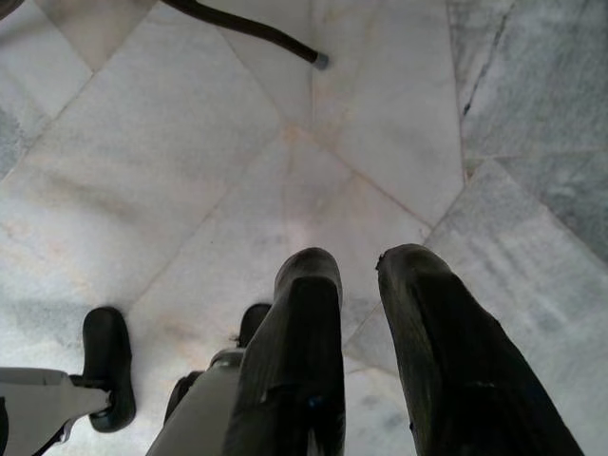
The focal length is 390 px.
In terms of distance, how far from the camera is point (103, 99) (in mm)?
656

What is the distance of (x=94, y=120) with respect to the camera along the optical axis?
0.654 metres

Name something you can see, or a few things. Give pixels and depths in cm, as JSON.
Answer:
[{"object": "pale tiled floor", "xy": [190, 152], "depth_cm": 65.3}]

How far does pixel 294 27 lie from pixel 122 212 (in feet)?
1.420

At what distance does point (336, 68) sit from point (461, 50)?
0.724ft

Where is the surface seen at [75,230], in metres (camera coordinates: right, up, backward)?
(-0.387, -0.010, -0.647)

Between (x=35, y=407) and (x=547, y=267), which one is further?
(x=547, y=267)

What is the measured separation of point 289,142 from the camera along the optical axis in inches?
25.86

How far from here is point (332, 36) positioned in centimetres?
66.2

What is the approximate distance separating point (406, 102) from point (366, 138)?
0.308ft

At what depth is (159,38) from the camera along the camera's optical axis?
0.660 metres

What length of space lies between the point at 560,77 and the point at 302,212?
0.510 meters

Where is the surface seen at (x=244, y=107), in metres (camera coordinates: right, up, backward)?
(-0.103, 0.199, -0.657)

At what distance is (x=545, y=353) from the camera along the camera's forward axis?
64.8 cm

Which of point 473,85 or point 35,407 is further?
point 473,85

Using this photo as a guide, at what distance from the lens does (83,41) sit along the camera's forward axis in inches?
25.98

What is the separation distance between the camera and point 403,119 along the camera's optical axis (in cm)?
66.1
